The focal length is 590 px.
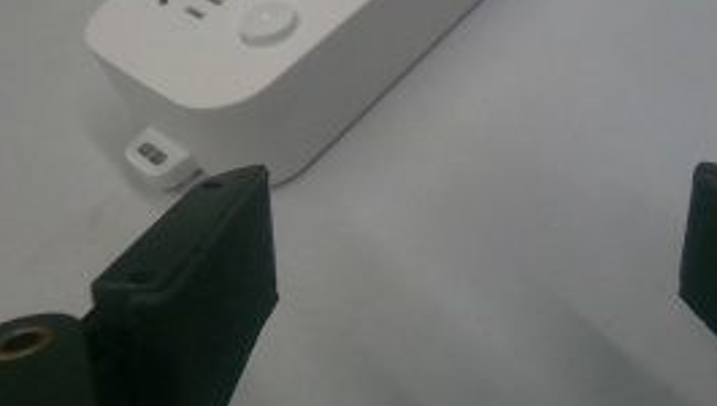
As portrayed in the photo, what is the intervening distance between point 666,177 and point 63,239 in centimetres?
15.4

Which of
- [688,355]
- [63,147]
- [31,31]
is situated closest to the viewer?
[688,355]

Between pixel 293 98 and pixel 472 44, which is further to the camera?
pixel 472 44

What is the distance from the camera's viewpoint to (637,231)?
130 millimetres

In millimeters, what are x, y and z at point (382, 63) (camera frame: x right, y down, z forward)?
(7, -39, 161)

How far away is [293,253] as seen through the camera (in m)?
0.145

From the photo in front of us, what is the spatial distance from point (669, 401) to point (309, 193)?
0.094m

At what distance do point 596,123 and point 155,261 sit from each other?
11.9cm

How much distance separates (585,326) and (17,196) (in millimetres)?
154

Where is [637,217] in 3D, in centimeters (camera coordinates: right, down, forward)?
(6.5, 0.4, 13.2)

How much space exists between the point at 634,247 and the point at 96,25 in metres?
0.147

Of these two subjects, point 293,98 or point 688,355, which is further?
point 293,98

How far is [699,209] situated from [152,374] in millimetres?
79

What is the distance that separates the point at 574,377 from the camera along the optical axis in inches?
4.54

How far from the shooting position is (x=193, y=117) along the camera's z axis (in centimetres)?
13.7

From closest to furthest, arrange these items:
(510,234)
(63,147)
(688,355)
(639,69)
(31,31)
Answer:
(688,355) < (510,234) < (639,69) < (63,147) < (31,31)

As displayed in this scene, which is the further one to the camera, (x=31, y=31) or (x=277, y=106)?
(x=31, y=31)

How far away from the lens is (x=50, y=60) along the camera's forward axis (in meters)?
0.209

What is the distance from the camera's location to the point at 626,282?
0.124m

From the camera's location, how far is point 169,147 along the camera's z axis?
16.0cm

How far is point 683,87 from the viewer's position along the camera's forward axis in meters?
0.150

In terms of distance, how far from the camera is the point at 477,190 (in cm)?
14.4

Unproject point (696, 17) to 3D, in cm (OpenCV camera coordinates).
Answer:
(10.1, -5.5, 16.4)
